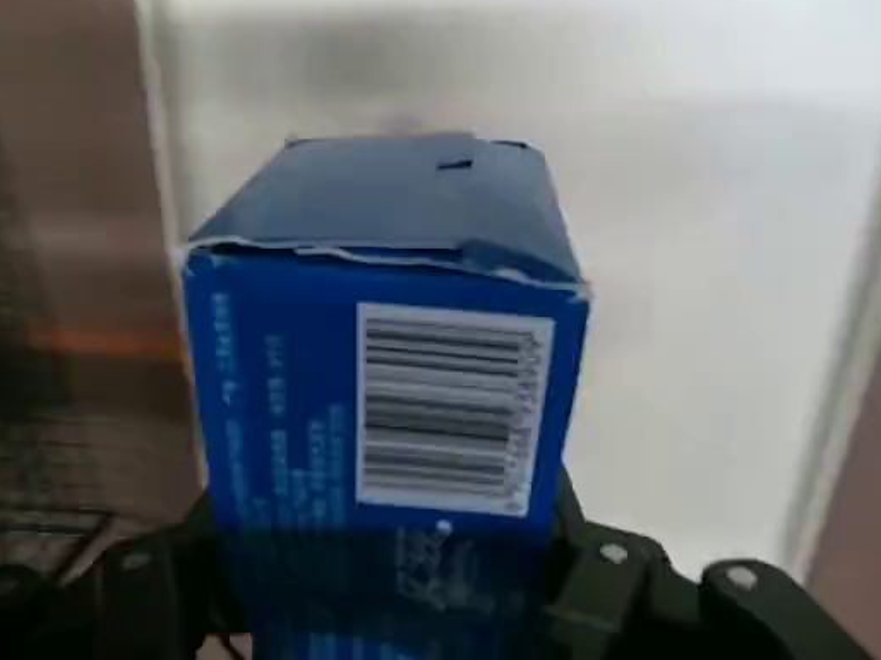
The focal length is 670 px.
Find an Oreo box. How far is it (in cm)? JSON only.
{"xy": [388, 292], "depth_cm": 8.3}
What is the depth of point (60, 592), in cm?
9.7
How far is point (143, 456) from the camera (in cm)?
30.7
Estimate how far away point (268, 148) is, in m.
0.243
